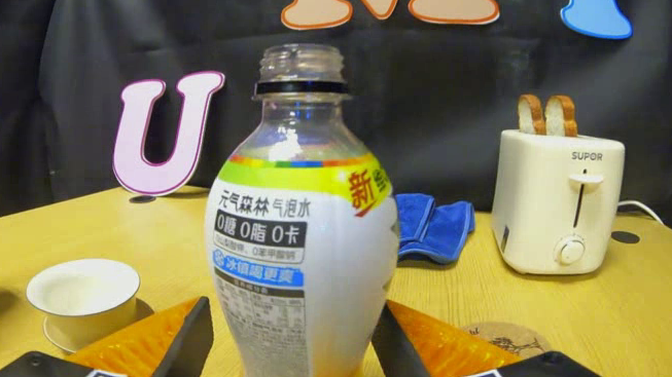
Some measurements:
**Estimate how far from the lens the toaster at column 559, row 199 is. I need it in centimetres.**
Close to 28.0 centimetres.

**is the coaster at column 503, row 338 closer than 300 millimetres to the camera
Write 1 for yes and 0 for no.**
1

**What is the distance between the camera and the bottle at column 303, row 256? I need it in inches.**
It's about 3.3 inches away.

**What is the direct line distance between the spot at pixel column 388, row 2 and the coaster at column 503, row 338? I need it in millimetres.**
The distance is about 551 millimetres.

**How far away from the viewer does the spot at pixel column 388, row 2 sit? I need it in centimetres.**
Somewhere near 46.8 centimetres.

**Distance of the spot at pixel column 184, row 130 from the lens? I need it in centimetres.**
63.4 centimetres or so.

